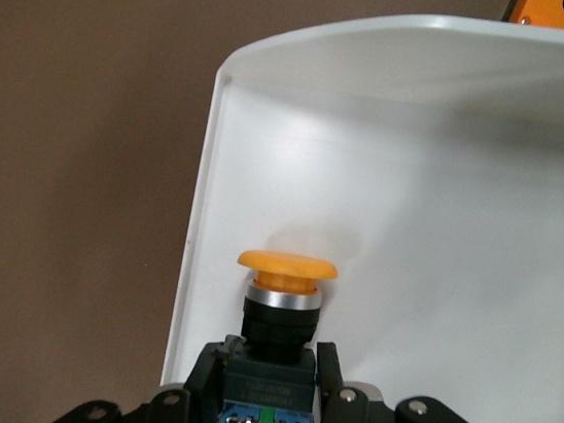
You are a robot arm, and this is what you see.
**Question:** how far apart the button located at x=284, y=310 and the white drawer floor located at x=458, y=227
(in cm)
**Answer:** The distance is about 8.7 cm.

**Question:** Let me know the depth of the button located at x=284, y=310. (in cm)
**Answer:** It's roughly 14.1 cm from the lens.

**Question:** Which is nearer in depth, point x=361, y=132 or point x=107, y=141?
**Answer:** It's point x=361, y=132.

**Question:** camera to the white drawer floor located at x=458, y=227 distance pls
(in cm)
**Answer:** Somewhere near 17.1 cm.

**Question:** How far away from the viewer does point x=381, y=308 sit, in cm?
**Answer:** The camera is 17.1 cm from point x=381, y=308.

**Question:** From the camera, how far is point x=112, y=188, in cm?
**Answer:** The depth is 40.5 cm.

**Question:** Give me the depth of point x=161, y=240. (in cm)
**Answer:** Roughly 39.6 cm from the viewpoint.

